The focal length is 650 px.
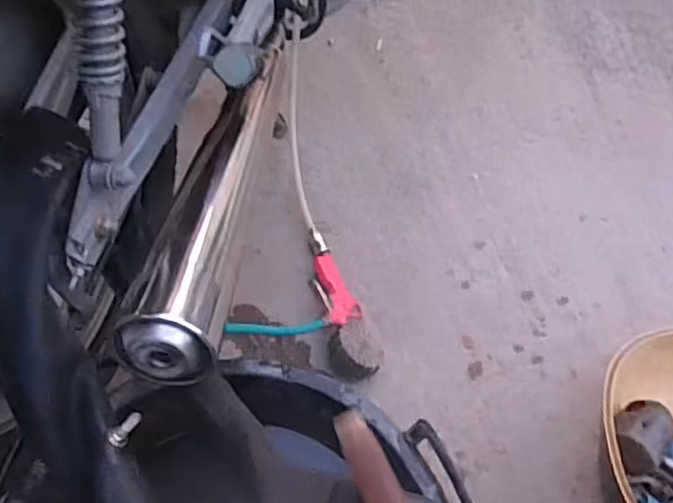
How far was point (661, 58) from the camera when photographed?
1266 mm

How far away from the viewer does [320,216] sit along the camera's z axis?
3.310 ft

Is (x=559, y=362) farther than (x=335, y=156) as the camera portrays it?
No

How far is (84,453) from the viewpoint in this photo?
52.8 centimetres

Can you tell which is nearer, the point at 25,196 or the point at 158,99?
the point at 25,196

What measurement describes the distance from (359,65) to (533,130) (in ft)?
1.14

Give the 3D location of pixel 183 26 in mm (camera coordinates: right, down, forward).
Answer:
(-180, -266, 756)

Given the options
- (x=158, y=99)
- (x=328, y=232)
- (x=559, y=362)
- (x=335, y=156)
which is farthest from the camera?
(x=335, y=156)

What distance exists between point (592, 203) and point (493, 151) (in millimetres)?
185

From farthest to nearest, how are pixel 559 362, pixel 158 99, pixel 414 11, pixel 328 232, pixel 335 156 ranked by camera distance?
pixel 414 11
pixel 335 156
pixel 328 232
pixel 559 362
pixel 158 99

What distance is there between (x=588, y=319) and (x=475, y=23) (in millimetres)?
681

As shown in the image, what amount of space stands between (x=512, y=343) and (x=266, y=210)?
1.390ft

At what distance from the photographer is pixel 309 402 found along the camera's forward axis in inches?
28.48

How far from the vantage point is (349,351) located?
81.4cm

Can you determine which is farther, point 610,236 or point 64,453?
point 610,236

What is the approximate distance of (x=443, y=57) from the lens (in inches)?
49.10

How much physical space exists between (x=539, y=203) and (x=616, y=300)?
0.20 meters

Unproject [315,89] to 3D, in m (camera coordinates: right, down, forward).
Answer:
(-0.038, -0.298, 1.185)

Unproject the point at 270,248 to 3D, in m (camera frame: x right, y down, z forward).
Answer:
(-0.101, -0.005, 0.988)

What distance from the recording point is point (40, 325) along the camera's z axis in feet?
1.66

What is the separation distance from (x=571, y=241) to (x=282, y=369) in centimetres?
52.7

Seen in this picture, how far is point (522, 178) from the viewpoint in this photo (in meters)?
1.08

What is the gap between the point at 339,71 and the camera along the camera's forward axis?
1221 millimetres
